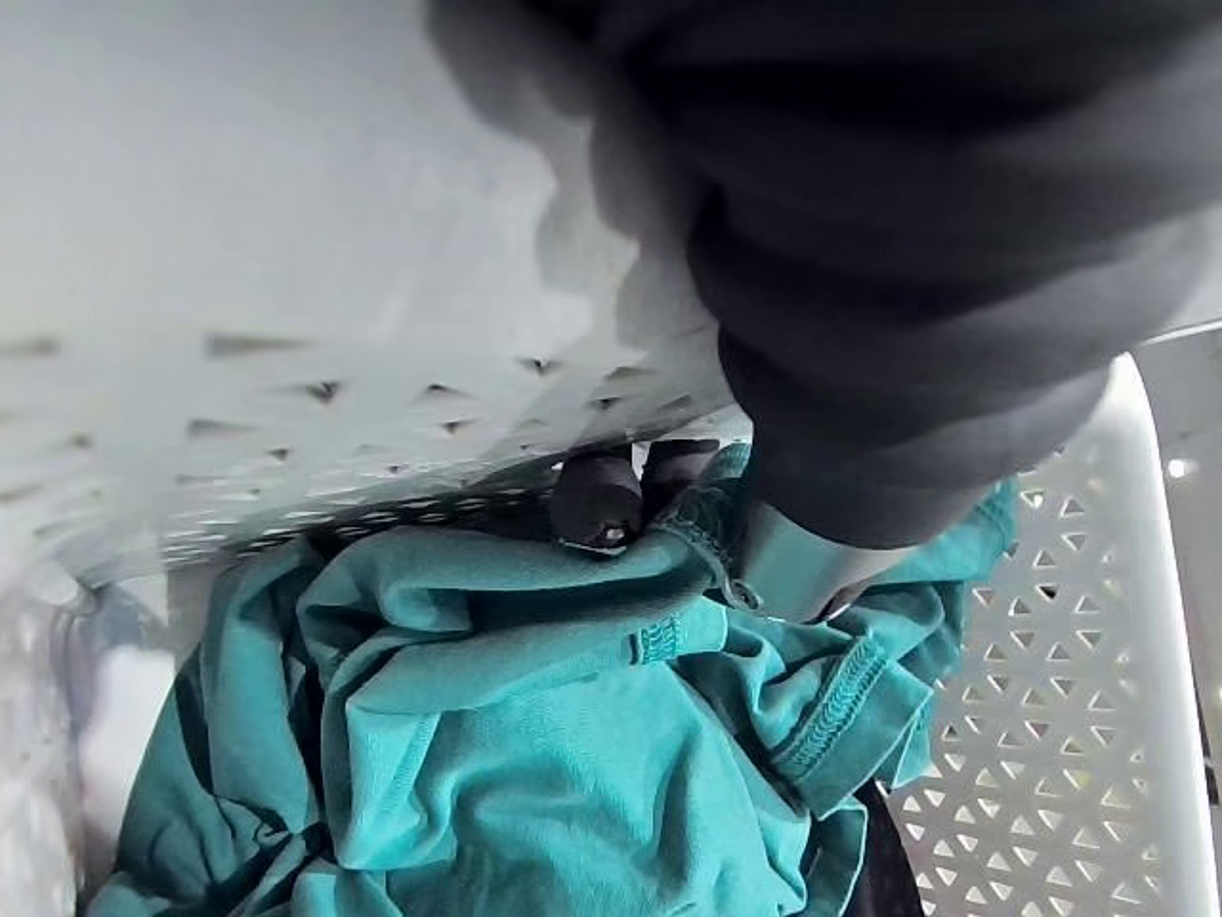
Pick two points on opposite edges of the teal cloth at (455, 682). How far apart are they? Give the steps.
Physical size ≈ 22.5 cm
Opposite edges: (176, 682), (930, 682)
Size in pixels = 930 - 176 = 754 px
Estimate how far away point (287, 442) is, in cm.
8.5
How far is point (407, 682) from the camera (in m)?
0.12
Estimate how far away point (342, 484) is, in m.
0.11
